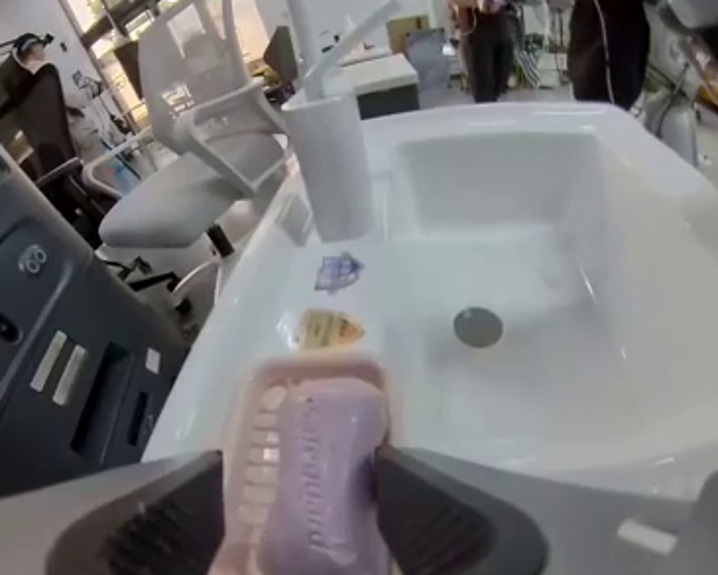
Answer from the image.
- Looking at this photo, what's the depth of the pink dish at (252, 400), in cm? A rough figure will do. Digits only.
= 15
- Find the distance between the spot at (197, 93) and the pink dish at (252, 400). I need it in cm. A rough figure will do. Digits only.
= 84
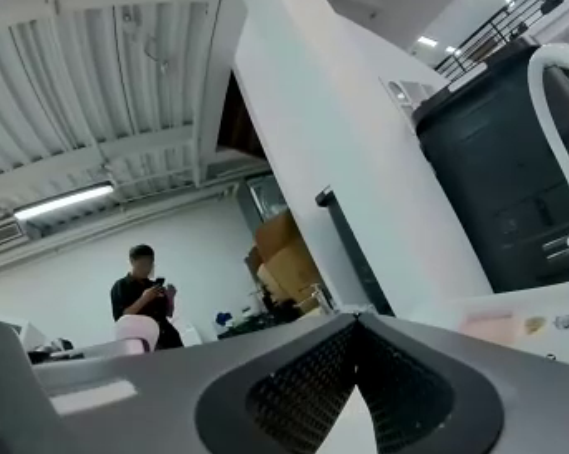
- Looking at this photo, what's the depth of the spot at (257, 217), in cm? A rough figure will do. Digits only.
= 244
- Find the distance between the spot at (229, 82) and the spot at (392, 413). I need it in cm. A rough figure will do. Digits only.
= 253
